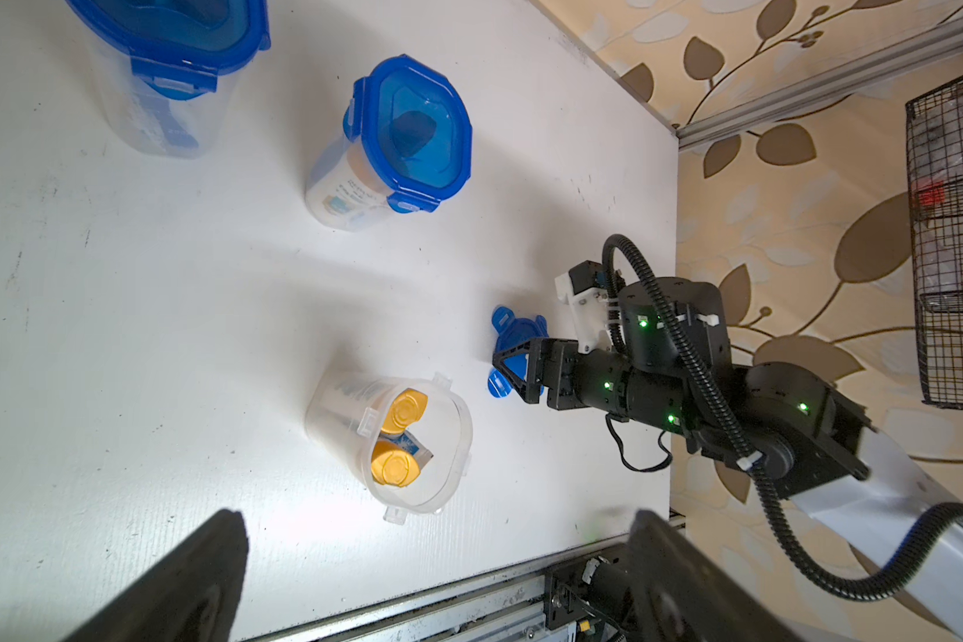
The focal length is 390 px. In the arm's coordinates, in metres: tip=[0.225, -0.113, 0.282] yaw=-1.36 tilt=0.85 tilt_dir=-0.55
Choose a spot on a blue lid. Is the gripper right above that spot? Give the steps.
Blue lid: pixel (409, 120)
Going straight down, the gripper lands at: (227, 409)
Offset right in the image ~ 0.070 m
Offset up in the image ~ 0.179 m
Image right, in the arm's axes = (cos(yaw), sin(yaw)) = (cos(-1.36), sin(-1.36)) = (0.209, -0.978)
Image up, in the arm's axes = (-sin(yaw), cos(yaw)) = (0.978, 0.209)
Move = offset right * image right + offset up * image up = 0.070 * (0.209, -0.978) + 0.179 * (0.978, 0.209) = (0.190, -0.031) m
New position = tip + move = (0.225, -0.113) + (0.190, -0.031) = (0.415, -0.144) m
Distance to move = sqrt(0.190**2 + (-0.031)**2) = 0.193 m
Lined up (within 0.02 m)? 0.193 >= 0.02, so no
